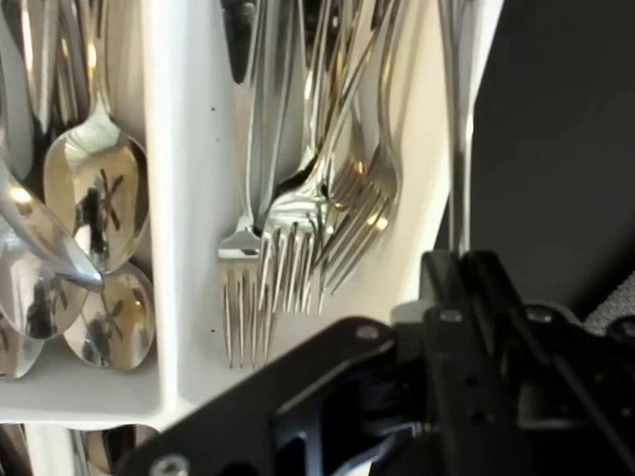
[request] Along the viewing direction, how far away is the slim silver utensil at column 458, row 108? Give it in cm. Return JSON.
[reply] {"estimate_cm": 18.0}
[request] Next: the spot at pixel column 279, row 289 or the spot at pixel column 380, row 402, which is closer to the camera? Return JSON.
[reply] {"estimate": "spot at pixel column 380, row 402"}
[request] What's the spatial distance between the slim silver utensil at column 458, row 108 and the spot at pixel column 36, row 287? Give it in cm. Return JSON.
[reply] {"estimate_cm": 17.5}
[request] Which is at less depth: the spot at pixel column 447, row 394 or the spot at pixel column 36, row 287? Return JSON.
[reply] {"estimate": "spot at pixel column 447, row 394"}
